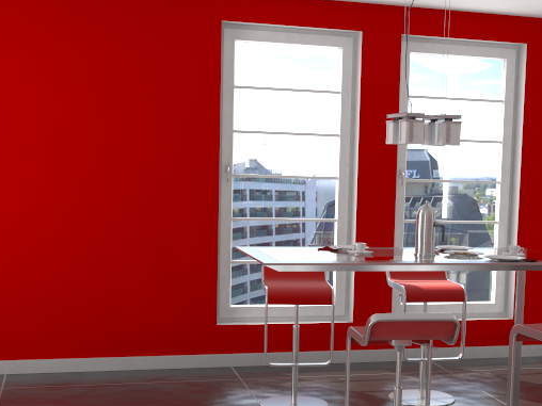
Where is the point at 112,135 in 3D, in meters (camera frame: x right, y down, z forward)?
(-1.05, -0.44, 6.48)

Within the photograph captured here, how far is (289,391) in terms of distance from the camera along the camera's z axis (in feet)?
19.7

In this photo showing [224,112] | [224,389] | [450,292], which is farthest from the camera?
[224,112]

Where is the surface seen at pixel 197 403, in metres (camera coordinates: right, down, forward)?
(-0.44, 1.21, 5.69)

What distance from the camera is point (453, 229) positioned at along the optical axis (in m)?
7.15

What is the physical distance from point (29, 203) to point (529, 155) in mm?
3639

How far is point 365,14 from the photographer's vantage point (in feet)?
22.3

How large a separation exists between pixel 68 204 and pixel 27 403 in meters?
1.41

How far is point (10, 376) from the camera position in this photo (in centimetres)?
633

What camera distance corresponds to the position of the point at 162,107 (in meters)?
6.54

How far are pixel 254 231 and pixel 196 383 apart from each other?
1.22 m

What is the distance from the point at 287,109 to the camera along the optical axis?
6841 millimetres

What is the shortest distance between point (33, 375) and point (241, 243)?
166 centimetres

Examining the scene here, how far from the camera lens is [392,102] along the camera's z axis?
6867mm

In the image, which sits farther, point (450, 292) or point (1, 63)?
point (1, 63)

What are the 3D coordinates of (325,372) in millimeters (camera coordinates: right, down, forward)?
(382, 1186, 6559)

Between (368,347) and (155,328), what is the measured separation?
156 cm

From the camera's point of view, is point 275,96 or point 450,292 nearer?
point 450,292

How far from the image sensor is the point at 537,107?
23.3 ft

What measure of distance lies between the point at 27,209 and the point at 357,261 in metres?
2.76

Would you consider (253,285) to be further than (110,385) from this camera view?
Yes

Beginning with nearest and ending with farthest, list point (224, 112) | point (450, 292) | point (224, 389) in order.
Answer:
point (450, 292) < point (224, 389) < point (224, 112)

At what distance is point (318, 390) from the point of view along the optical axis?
6.03 meters
